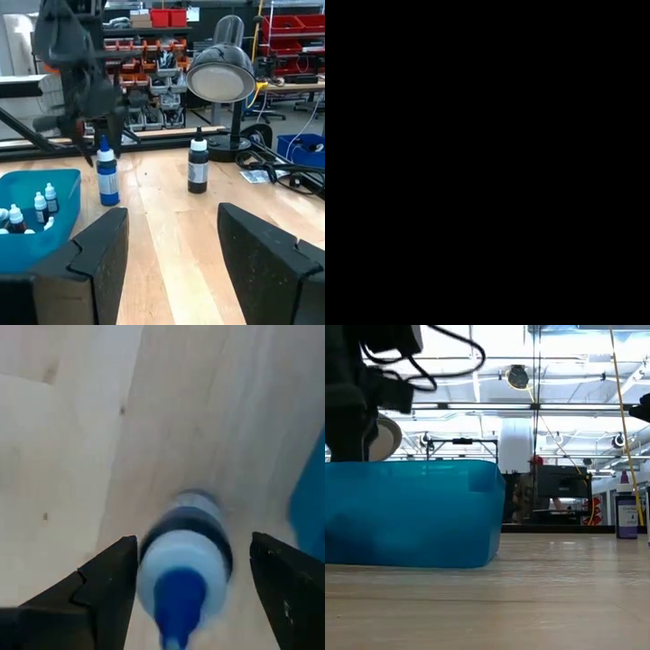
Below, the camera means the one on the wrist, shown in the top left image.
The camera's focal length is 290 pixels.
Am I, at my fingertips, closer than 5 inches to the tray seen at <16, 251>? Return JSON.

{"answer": false}

